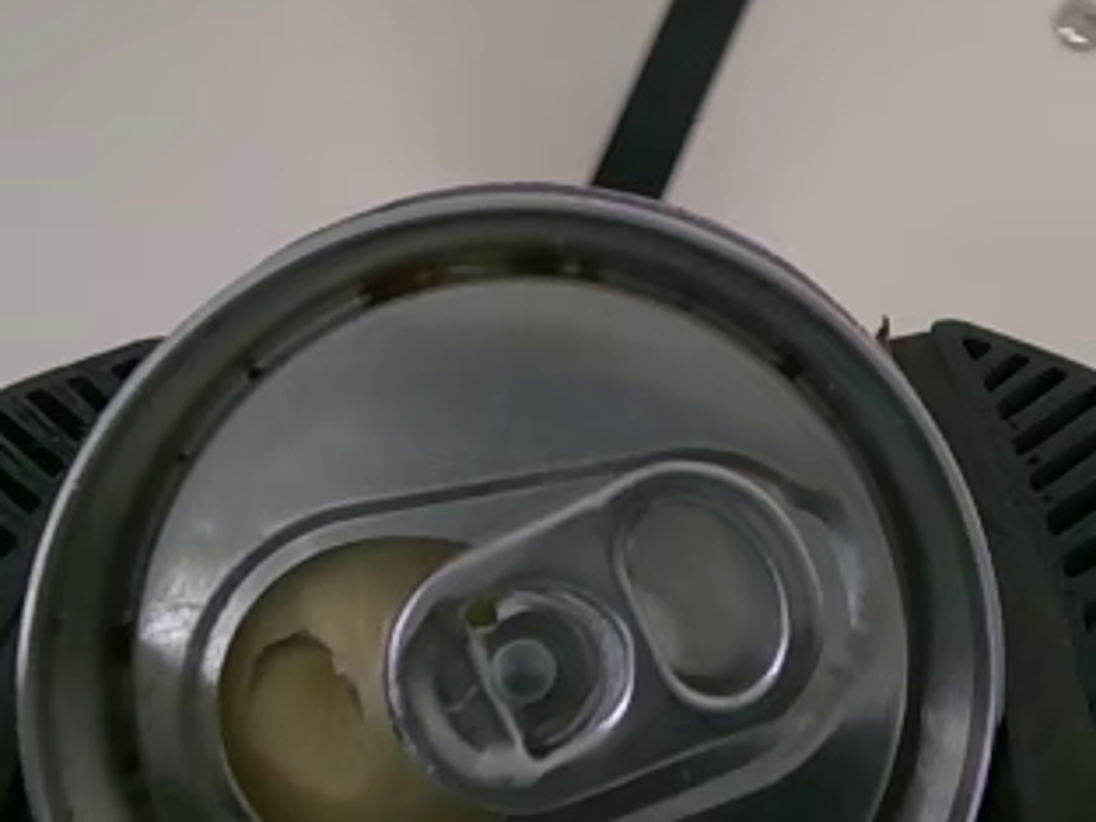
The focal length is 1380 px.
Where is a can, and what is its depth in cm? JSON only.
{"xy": [674, 669], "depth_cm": 7.9}
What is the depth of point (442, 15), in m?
0.33
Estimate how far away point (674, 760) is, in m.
0.08
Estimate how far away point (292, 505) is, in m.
0.08
